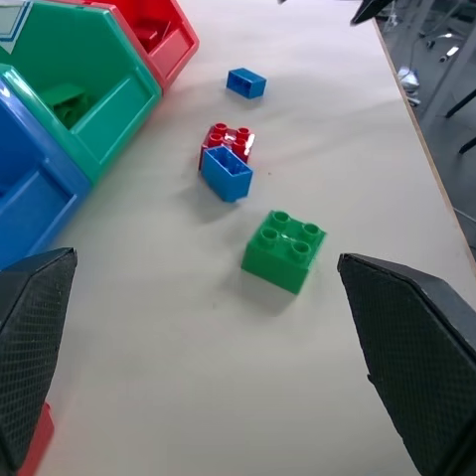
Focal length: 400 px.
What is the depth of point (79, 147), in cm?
19.6
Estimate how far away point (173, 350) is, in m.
0.169
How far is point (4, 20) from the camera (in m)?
0.266
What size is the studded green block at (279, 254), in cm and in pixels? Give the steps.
Real size ≈ 3.6 cm
Edges: (267, 281), (296, 219)
Size in the image = √((296 − 267)² + (281 − 219)²) = 68 px
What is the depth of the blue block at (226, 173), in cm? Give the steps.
Real size ≈ 3.7 cm
Edges: (205, 152), (247, 195)
Size in the image = √((247 − 205)² + (195 − 152)²) = 60 px
Depth = focal length × real size / size in the image = 400 × 3.7 / 60 = 24.7 cm
